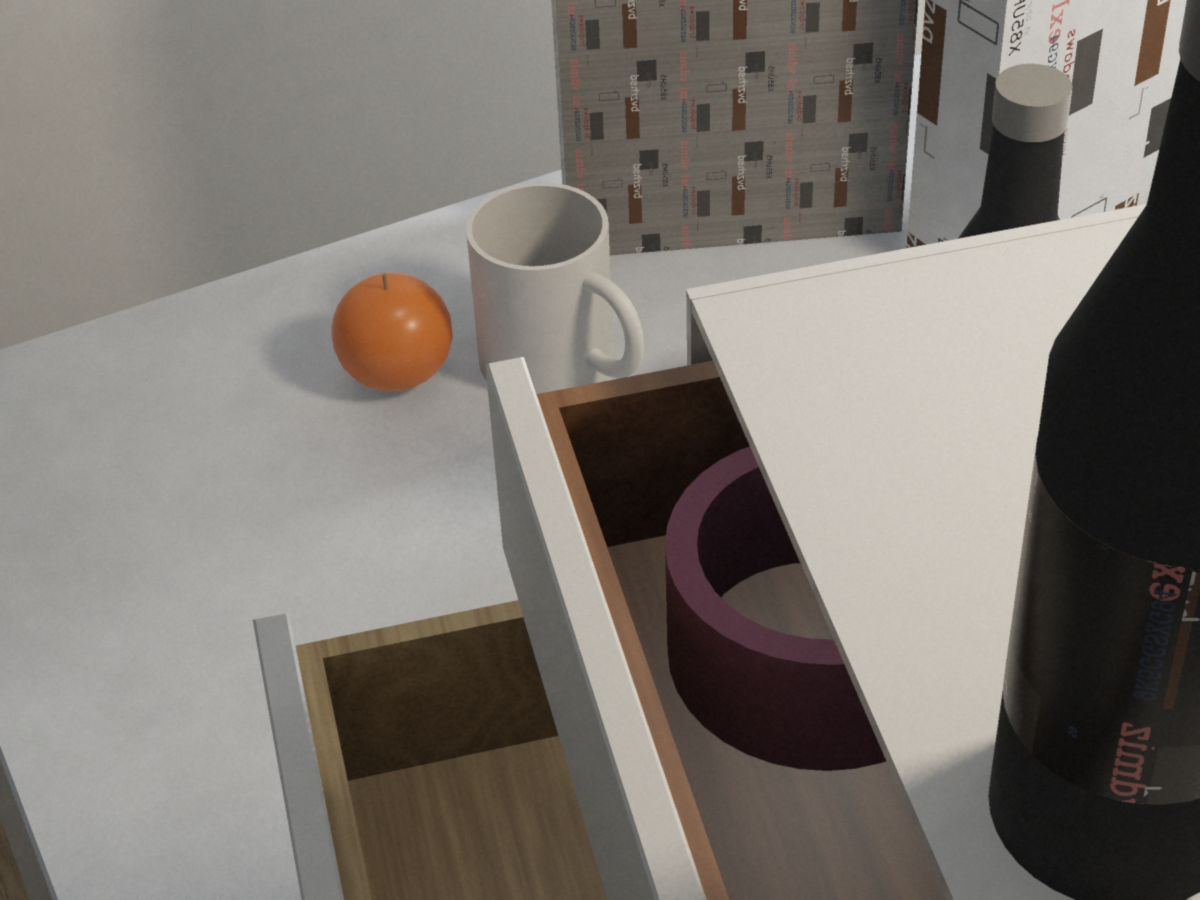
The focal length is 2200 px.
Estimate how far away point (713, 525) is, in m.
0.677
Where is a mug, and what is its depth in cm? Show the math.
Location: (548, 298)
Endpoints: (473, 299), (609, 273)
Size in the image = sqrt((609 - 473)^2 + (299 - 273)^2) = 138 px
Actual size: about 7.4 cm
Distance from the camera = focal length * actual size / size in the image = 2200 * 7.4 / 138 = 118.0 cm
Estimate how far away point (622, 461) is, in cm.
69.8
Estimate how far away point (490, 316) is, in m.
1.164
